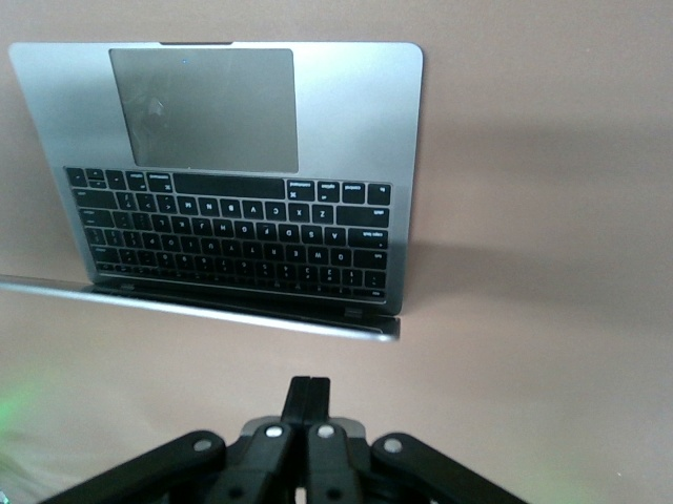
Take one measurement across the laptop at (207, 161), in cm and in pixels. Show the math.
Actual size ~ 21.8 cm
Edge pixels: (197, 306), (217, 43)
Apparent size = sqrt((217 - 197)**2 + (306 - 43)**2) = 264 px
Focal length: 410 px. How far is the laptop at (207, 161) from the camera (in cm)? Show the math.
Distance from the camera = focal length * actual size / apparent size = 410 * 21.8 / 264 = 33.9 cm
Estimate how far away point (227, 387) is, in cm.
44.1
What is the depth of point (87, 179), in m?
0.34
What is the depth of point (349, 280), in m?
0.34
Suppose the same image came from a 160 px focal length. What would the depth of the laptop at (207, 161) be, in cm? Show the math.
Distance from the camera = focal length * actual size / apparent size = 160 * 21.8 / 264 = 13.2 cm
